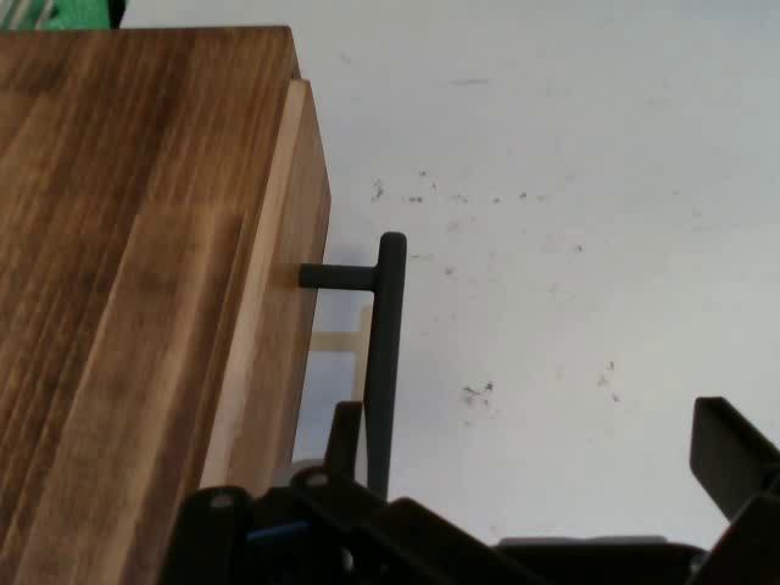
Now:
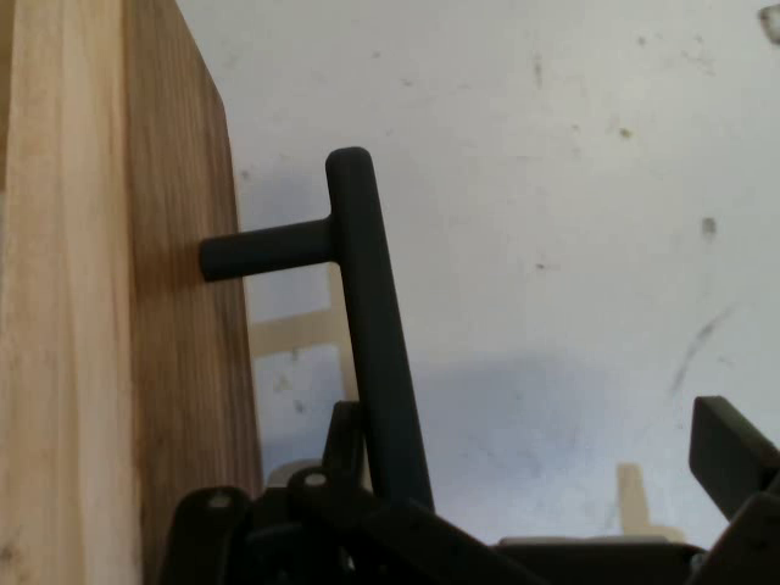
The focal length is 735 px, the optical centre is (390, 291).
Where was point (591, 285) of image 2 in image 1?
out of view
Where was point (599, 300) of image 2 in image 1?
out of view
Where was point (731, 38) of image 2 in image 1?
out of view
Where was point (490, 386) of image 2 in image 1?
[749, 409]
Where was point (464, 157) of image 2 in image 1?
[736, 266]
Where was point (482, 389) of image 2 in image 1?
[743, 410]
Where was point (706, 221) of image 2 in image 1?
out of view
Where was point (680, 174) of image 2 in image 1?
out of view
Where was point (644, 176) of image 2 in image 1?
out of view
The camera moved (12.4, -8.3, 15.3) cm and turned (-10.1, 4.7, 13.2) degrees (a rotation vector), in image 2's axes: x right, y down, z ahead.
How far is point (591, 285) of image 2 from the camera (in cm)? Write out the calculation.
In image 1: out of view, so can't triangulate
Depth ≈ 27.2 cm
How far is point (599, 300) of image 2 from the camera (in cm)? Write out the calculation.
In image 1: out of view, so can't triangulate
Depth ≈ 26.9 cm
